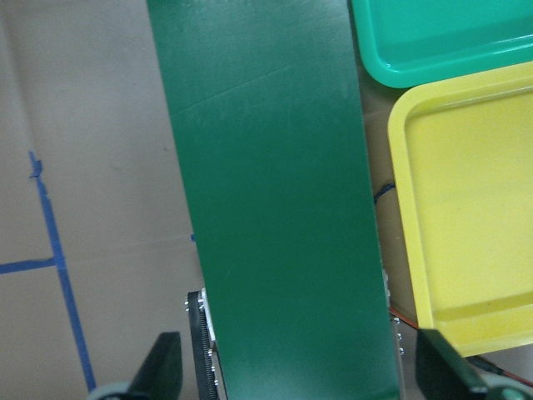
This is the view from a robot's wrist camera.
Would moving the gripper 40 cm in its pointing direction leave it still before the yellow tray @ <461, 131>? No.
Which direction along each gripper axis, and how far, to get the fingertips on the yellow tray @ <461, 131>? 17.2 cm to the right, then 10.4 cm up, then 21.6 cm forward.
